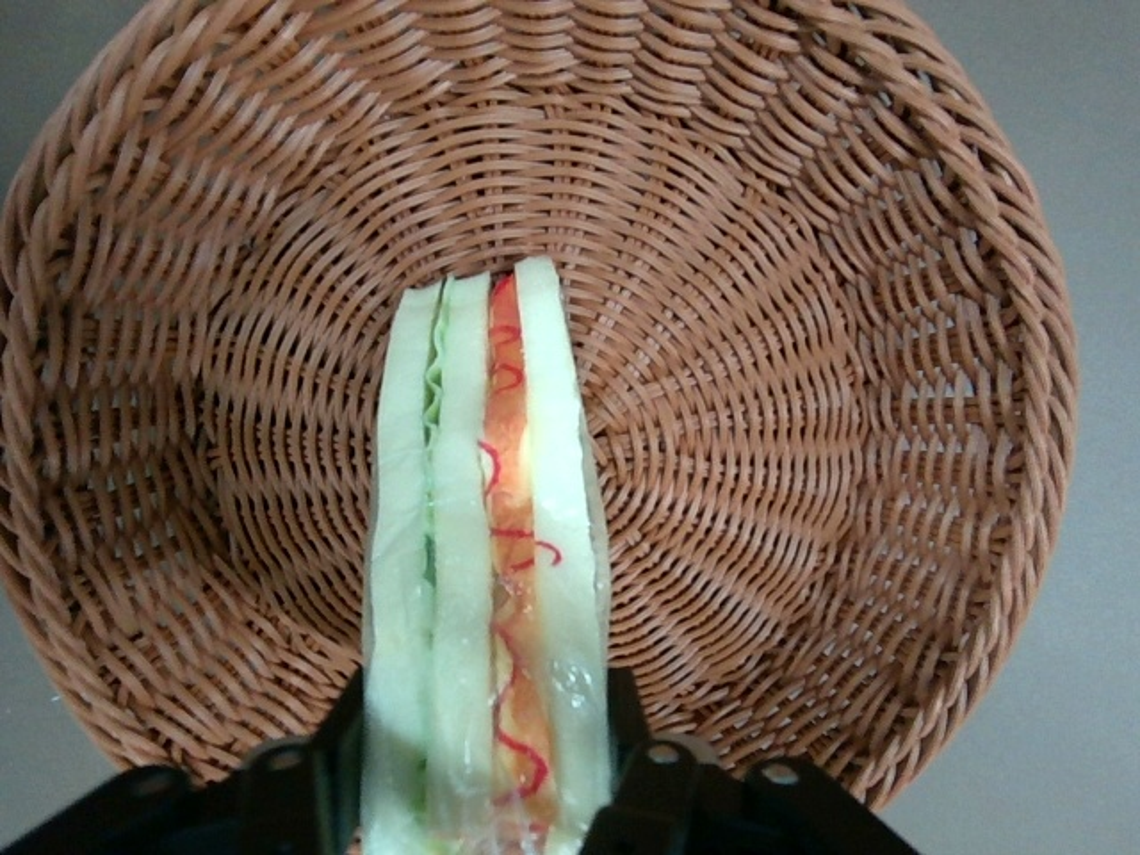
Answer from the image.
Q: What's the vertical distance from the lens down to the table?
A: The camera is at 23.4 cm.
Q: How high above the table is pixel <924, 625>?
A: It's 4.3 cm up.
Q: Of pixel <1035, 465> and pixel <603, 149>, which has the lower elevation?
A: It's pixel <603, 149>.
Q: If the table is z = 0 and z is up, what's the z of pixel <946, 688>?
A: Its height is 5.8 cm.
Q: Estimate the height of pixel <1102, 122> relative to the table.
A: It's 0.0 cm up.
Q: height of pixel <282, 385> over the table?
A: Its height is 1.5 cm.
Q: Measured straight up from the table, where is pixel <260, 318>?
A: It's 1.5 cm up.
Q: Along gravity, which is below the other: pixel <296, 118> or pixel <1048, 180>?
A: Pixel <1048, 180> is lower.
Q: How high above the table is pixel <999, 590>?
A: It's 5.9 cm up.
